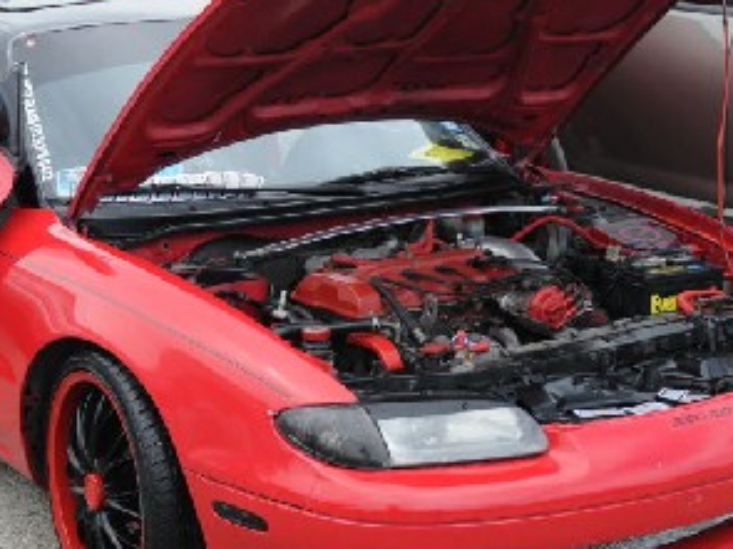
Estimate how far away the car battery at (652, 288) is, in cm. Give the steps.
Edge pixels: (604, 289), (722, 275)
Real span ≈ 31.3 cm
Span in pixels = sqrt((722 - 604)^2 + (289 - 275)^2) = 119 px
Focal length ≈ 1550 px
Depth = focal length * real span / span in pixels = 1550 * 31.3 / 119 = 407.7 cm
